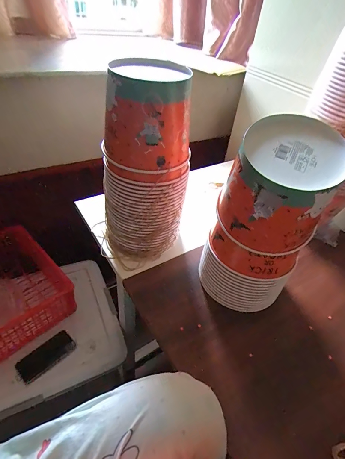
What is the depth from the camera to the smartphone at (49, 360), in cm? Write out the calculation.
Opposite edges: (18, 376), (71, 337)
Physical size across the line of sight ≈ 19.7 cm
Apparent size = √((71 − 18)² + (376 − 337)²) = 66 px
Focal length ≈ 270 px
Distance from the camera = focal length × physical size ÷ apparent size = 270 × 19.7 ÷ 66 = 80.6 cm
